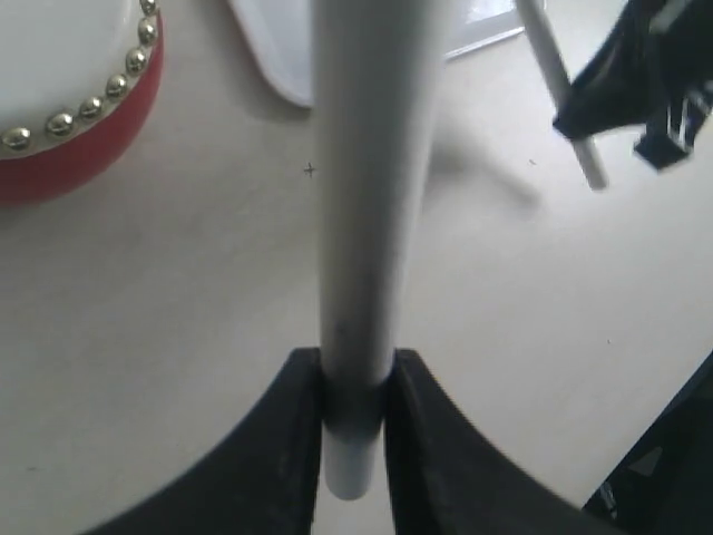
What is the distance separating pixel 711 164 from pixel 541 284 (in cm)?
26.1

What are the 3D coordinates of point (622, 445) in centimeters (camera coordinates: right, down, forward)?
(21.3, 16.1, 44.1)

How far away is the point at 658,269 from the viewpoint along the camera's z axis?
1.595 ft

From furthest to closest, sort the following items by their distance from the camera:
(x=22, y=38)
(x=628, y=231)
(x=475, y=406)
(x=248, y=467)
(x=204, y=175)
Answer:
(x=628, y=231)
(x=475, y=406)
(x=204, y=175)
(x=22, y=38)
(x=248, y=467)

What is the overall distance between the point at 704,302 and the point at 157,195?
1.598ft

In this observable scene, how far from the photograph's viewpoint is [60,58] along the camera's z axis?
0.18m

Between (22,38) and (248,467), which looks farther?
(22,38)

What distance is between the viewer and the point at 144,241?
11.34 inches

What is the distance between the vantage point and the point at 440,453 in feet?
0.25

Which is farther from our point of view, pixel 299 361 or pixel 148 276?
pixel 148 276

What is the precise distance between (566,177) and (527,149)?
0.04 meters

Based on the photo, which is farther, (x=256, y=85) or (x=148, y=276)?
(x=256, y=85)

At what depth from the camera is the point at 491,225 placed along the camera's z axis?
1.317 feet

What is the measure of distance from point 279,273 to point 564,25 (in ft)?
1.07

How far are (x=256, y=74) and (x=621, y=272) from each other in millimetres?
336

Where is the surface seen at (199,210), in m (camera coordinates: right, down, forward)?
(-0.085, -0.018, 0.303)

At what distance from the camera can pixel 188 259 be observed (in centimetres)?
29.7

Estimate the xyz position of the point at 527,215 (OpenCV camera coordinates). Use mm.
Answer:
(132, -20, 419)

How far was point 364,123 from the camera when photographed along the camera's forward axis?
0.210ft

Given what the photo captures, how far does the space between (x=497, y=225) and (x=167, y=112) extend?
0.783ft

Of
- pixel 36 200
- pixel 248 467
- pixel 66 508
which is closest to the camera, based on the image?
pixel 248 467

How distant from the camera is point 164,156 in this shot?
11.69 inches

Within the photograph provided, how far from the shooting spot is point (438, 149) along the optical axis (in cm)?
38.5
